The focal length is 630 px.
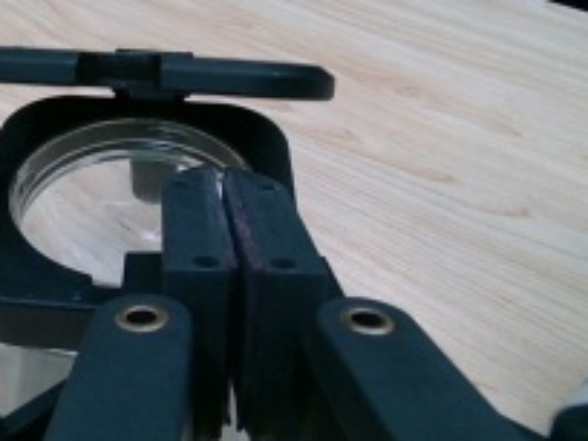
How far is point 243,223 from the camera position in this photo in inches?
3.52

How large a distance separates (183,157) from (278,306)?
8.6 centimetres

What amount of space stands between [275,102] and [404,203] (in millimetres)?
89

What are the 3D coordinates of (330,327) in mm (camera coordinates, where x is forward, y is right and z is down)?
(72, 4, 12)

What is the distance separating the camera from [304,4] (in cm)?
41.5

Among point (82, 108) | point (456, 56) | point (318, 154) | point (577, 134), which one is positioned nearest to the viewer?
point (82, 108)

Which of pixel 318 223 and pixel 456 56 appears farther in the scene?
pixel 456 56

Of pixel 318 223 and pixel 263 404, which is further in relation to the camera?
pixel 318 223

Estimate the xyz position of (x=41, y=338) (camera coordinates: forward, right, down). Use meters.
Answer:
(0.097, -0.041, 0.019)

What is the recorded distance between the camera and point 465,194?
0.953 ft

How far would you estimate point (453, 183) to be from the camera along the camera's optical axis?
296 millimetres

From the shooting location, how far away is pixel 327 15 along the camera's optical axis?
40.7 cm

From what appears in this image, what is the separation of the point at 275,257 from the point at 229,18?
33.9cm

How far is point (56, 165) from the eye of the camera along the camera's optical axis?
14.5 centimetres

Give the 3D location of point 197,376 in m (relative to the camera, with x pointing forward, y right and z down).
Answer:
(0.078, -0.012, 0.019)

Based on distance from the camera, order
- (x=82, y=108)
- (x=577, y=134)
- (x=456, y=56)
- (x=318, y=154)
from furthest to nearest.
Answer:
(x=456, y=56), (x=577, y=134), (x=318, y=154), (x=82, y=108)

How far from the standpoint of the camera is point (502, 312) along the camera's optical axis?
0.243 m

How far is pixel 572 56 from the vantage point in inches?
15.92

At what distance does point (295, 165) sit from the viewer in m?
0.288

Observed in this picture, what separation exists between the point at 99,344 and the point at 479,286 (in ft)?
0.677

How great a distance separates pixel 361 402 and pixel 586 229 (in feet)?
0.820

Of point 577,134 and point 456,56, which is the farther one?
point 456,56
